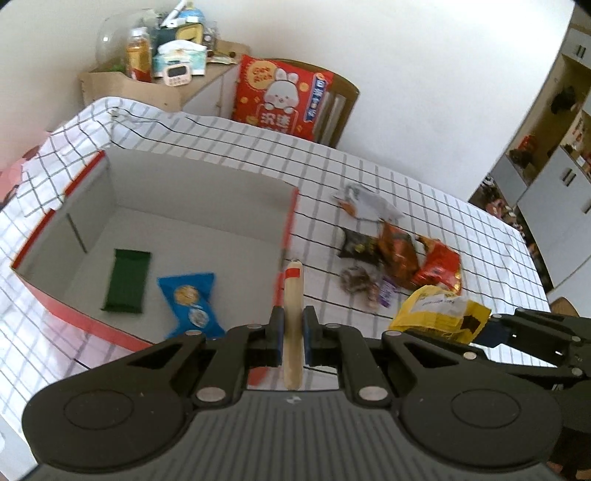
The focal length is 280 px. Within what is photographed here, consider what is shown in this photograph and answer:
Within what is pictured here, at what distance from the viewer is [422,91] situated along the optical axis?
3.154 feet

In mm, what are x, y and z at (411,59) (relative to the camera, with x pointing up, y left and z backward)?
(766, -486, -867)

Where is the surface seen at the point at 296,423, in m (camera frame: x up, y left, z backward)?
(-0.038, -0.001, -0.051)

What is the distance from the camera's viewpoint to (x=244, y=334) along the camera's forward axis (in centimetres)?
9.3

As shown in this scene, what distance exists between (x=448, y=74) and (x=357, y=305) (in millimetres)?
1110

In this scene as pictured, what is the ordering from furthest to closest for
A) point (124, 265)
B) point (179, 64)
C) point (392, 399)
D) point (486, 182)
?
point (486, 182) → point (179, 64) → point (124, 265) → point (392, 399)

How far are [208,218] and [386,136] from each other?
1.07 meters

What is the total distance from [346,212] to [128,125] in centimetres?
49.5

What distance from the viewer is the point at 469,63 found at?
79.6cm

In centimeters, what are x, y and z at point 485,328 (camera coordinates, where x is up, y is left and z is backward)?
(-5.4, -12.8, -14.5)

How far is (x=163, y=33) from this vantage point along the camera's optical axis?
61.4 centimetres

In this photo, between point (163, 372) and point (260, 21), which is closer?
point (163, 372)

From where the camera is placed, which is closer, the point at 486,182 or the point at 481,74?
the point at 481,74

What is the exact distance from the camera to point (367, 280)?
37.4 centimetres

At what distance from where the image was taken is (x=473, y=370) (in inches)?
2.38

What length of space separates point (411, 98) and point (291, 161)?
2.759 feet

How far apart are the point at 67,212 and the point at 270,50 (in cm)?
105.0

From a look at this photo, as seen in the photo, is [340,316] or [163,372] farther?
[340,316]

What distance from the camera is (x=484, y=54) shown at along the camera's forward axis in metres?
0.74

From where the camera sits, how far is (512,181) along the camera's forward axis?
7.073 ft

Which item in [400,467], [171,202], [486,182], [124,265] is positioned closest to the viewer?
[400,467]

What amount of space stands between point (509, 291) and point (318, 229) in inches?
17.79

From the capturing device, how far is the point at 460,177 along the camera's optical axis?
1.24 meters
